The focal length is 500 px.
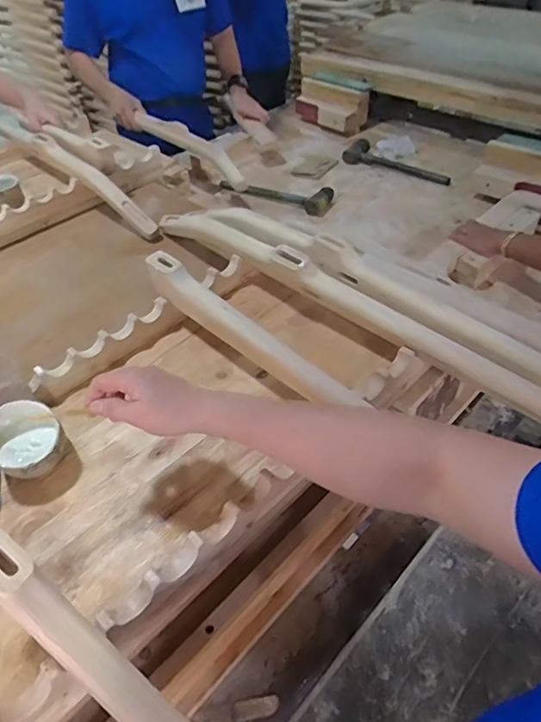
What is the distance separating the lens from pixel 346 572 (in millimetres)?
674

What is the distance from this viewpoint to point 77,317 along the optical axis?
80.6 cm

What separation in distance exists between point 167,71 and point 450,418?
1298 millimetres

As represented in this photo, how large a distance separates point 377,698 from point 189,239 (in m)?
1.143

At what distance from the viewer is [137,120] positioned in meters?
1.394

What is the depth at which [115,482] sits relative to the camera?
57.7 centimetres

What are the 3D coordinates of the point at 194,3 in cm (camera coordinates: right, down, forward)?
(-20.9, -98.0, 137.3)

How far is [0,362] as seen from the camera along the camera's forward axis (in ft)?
2.044

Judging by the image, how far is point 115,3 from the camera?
4.448 ft

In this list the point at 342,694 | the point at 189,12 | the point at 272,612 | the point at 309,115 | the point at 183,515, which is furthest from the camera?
the point at 309,115

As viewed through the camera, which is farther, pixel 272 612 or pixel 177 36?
pixel 177 36

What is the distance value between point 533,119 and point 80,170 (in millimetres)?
1166

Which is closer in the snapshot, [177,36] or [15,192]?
[15,192]

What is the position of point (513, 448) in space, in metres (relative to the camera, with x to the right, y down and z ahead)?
(0.175, 0.063, 0.362)

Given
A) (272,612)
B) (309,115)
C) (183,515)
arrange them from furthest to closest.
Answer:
(309,115), (272,612), (183,515)

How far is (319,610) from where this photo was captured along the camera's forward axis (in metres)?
0.641

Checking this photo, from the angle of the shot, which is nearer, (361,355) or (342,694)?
(361,355)

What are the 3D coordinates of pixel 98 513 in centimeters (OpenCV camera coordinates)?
(-18.9, 16.7, 55.0)

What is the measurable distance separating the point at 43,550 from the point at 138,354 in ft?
0.951

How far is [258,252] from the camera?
0.752 metres

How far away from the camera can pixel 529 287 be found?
3.457ft

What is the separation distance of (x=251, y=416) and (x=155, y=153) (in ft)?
2.966

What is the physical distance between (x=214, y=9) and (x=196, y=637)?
5.106ft
